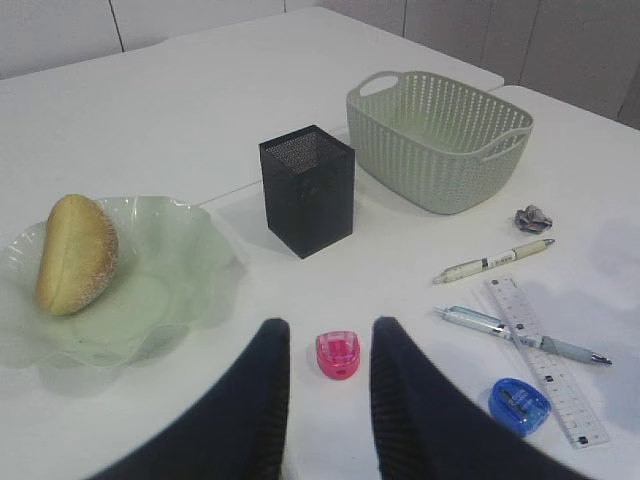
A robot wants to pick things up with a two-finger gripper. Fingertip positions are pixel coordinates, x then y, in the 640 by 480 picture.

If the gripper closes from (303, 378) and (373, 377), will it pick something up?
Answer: No

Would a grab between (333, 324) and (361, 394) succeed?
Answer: Yes

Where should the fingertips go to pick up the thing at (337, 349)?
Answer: [[304, 359], [371, 359]]

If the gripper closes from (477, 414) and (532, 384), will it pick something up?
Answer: Yes

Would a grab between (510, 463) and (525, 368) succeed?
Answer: Yes

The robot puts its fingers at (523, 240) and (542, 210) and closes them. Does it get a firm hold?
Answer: Yes

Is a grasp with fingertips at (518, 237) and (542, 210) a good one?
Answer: Yes

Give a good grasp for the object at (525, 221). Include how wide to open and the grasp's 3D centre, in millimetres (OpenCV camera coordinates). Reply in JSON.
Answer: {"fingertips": [[542, 241], [548, 215]], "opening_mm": 50, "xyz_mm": [248, 4, 547]}

